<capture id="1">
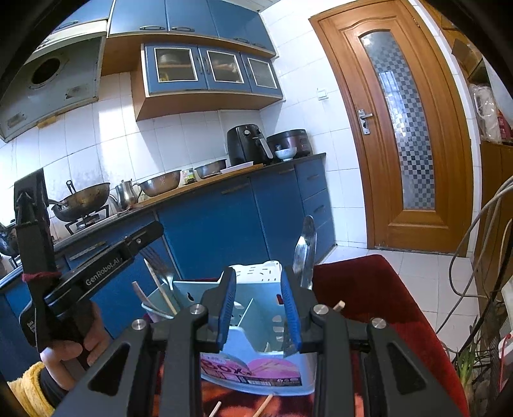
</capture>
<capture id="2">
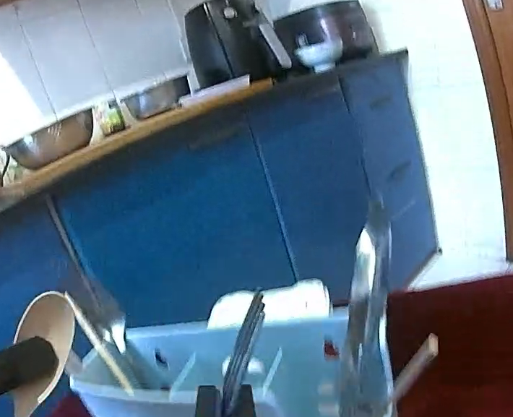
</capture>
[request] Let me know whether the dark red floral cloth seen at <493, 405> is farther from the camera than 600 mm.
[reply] no
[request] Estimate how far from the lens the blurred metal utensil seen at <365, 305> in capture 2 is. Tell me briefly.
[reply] Depth: 223 mm.
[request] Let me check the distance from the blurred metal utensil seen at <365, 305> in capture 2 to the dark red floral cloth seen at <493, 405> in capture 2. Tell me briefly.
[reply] The distance is about 180 mm.
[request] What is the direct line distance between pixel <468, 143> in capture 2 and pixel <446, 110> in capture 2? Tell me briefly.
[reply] Looks like 139 mm.
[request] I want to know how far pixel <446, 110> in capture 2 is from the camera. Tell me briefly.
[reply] Around 1436 mm.
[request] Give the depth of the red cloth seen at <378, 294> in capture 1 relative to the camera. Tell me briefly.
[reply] Roughly 286 mm from the viewpoint.
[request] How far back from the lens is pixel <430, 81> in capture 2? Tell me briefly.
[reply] It's about 1433 mm away.
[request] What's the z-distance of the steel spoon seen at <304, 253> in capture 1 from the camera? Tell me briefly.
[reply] It's roughly 170 mm from the lens.
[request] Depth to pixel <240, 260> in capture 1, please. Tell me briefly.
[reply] The camera is 912 mm from pixel <240, 260> in capture 1.
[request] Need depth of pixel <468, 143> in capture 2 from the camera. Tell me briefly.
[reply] Somewhere near 1427 mm.
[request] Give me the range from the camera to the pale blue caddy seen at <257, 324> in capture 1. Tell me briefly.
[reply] 195 mm or so.
